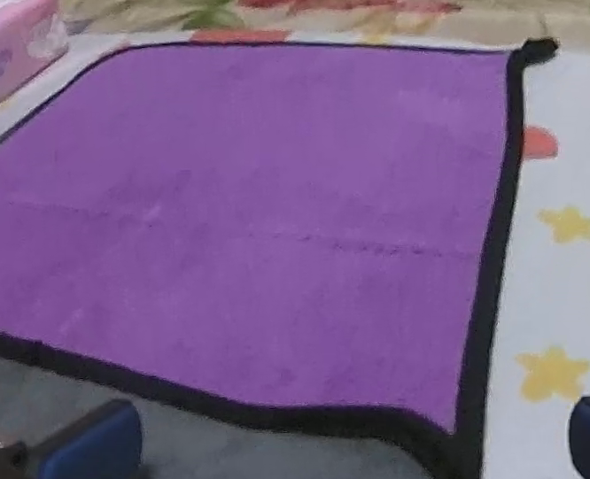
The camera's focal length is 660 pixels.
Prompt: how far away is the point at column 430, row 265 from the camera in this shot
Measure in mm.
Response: The depth is 236 mm.

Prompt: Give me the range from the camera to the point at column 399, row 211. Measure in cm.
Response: The depth is 26.4 cm.

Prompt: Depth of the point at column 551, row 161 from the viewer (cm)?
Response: That's 28.7 cm.

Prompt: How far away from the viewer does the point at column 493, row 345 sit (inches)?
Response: Looks like 8.2 in.

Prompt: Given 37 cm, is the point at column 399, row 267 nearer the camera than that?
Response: Yep

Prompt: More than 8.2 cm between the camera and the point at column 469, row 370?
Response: Yep

